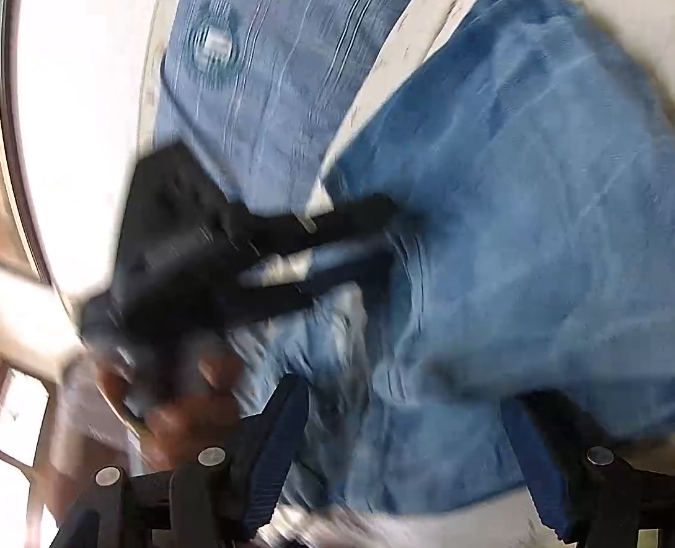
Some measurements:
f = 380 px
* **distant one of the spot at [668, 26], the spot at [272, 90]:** the spot at [272, 90]
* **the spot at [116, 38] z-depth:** 738 millimetres
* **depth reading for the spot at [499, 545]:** 129 millimetres
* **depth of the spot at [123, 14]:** 691 millimetres
